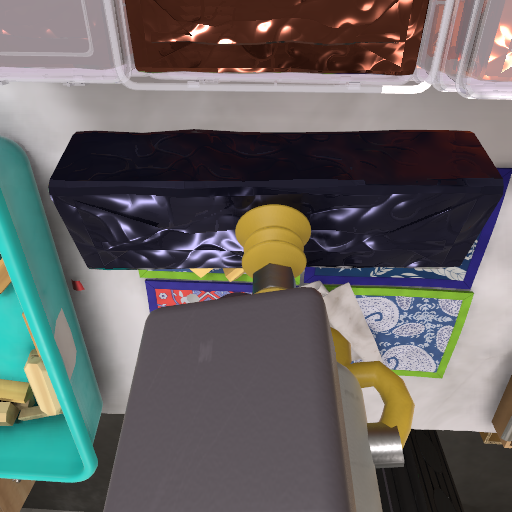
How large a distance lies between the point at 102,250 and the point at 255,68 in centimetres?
12.0

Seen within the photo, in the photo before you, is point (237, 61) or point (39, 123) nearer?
point (237, 61)

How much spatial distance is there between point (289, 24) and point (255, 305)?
16.7 centimetres

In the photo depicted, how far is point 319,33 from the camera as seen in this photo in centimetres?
18.8

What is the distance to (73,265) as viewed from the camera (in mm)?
521

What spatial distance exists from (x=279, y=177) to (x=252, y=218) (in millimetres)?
15

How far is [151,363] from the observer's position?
0.06 meters

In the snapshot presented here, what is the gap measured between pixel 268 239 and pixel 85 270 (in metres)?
0.46

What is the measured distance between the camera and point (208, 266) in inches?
5.84

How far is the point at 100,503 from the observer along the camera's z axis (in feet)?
7.79

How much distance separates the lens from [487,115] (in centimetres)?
39.3

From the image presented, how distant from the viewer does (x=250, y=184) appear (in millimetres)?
121

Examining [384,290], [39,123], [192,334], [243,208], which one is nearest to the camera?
[192,334]

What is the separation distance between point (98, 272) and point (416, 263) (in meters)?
0.46

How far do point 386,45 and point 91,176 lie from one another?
0.15 m

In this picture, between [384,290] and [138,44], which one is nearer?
[138,44]

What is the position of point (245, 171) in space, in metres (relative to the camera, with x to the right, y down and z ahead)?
(-0.003, -0.026, 0.125)

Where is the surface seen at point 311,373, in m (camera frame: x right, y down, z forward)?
(0.008, 0.016, 0.056)

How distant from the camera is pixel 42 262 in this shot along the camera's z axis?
0.46 metres

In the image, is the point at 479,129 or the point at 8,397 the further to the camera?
the point at 8,397

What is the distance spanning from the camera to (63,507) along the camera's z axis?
2.43 meters

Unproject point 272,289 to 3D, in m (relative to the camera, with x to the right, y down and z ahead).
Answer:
(0.004, 0.009, 0.110)

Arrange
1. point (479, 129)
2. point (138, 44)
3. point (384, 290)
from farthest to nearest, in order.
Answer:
1. point (384, 290)
2. point (479, 129)
3. point (138, 44)
